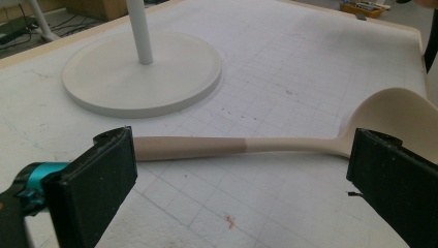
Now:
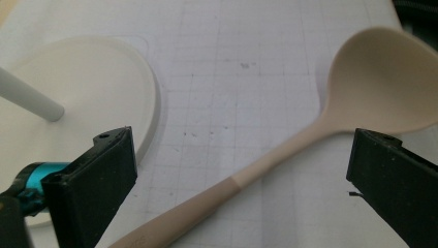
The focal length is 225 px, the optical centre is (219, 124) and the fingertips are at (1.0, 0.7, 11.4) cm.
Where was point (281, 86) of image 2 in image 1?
[311, 114]
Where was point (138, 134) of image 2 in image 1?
[190, 92]
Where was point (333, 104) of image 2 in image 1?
[347, 136]
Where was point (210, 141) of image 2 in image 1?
[238, 120]
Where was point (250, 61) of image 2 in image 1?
[294, 92]
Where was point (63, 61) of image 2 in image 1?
[169, 40]
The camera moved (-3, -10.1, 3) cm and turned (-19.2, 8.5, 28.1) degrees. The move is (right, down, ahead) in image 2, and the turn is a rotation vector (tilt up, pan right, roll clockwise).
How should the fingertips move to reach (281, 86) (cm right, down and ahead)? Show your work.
Same point in image 1: (311, 114)
Lens distortion: small
With the camera's turn undone = (311, 114) rotated by (19.2, -8.5, -28.1) degrees = (247, 1)
Shift in y = 1 - 86 = -85 px
Pixels from centre = 1 - 124 = -123 px
Depth = (focal length * move down - pixels from centre * move ahead) / shift = (225 * (-10.1) - (-123) * 3) / (-85) = (-2272.5 - (-369)) / (-85) = -1903.5 / (-85) = 22.4 cm
Right of the camera = (x - centre x) * depth / focal length = (281 - 219) * 22.4 / 225 = 6.2 cm
Down from the camera = (y - centre y) * depth / focal length = (86 - 124) * 22.4 / 225 = -3.8 cm
From the fingertips = (right, down, depth) - fingertips = (6.2, -3.8, 22.4) - (1.0, 0.7, 11.4) = (5.2, -4.5, 11.0) cm
Is that point where the fingertips would close? no
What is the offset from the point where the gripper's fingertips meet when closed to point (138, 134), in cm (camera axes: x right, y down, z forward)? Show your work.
Same point in image 1: (190, 92)
Lens distortion: small
With the camera's turn undone = (190, 92) rotated by (19.2, -8.5, -28.1) degrees = (118, 38)
Shift in y = 38 - 134 = -96 px
Pixels from centre = 38 - 124 = -86 px
Depth = (focal length * move down - pixels from centre * move ahead) / shift = (225 * (-10.1) - (-86) * 3) / (-96) = (-2272.5 - (-258)) / (-96) = -2014.5 / (-96) = 21.0 cm
Right of the camera = (x - centre x) * depth / focal length = (138 - 219) * 21.0 / 225 = -7.6 cm
Down from the camera = (y - centre y) * depth / focal length = (134 - 124) * 21.0 / 225 = 0.9 cm
From the fingertips = (right, down, depth) - fingertips = (-7.6, 0.9, 21.0) - (1.0, 0.7, 11.4) = (-8.6, 0.2, 9.6) cm
Is that point where the fingertips would close? no
